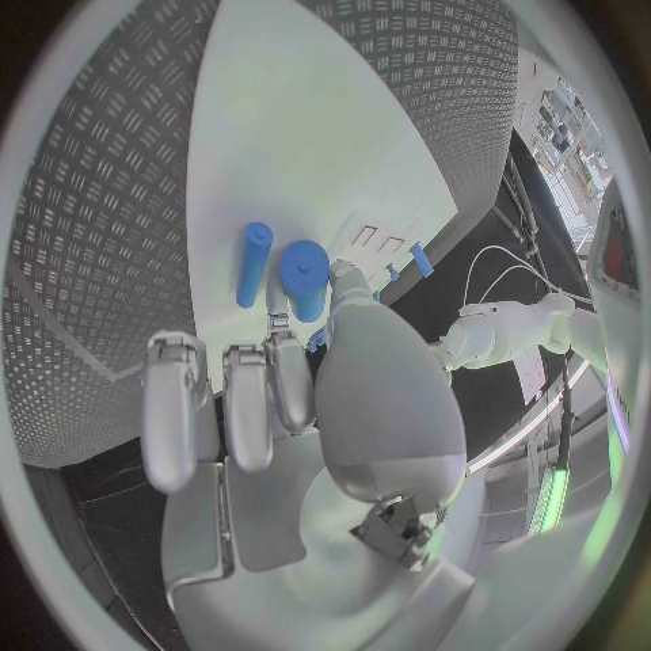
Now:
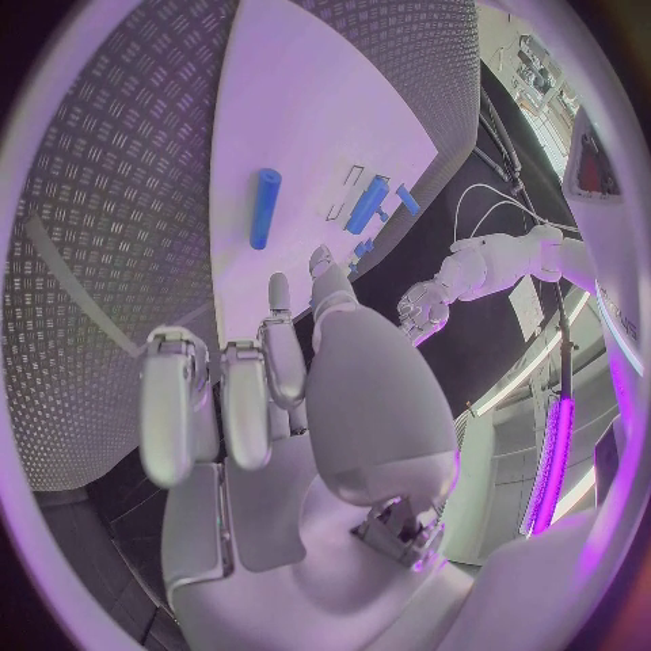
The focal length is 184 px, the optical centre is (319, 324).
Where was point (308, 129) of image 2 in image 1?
[311, 179]
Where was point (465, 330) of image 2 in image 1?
[466, 389]
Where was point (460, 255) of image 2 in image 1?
[469, 321]
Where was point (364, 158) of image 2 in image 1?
[378, 215]
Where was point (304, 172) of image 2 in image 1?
[304, 228]
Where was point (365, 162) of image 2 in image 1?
[378, 220]
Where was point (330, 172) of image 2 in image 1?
[336, 230]
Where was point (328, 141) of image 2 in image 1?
[337, 195]
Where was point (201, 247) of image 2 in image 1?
[180, 295]
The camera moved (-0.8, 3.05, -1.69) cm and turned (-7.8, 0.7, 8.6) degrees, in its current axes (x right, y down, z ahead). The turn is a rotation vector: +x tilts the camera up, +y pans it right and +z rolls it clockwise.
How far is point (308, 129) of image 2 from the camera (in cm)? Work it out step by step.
Same point in image 1: (311, 179)
Lens distortion: too large to triangulate
Depth: about 9.3 cm
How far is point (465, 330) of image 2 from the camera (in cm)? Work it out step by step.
Same point in image 1: (466, 389)
Lens distortion: too large to triangulate
Depth: about 89.8 cm
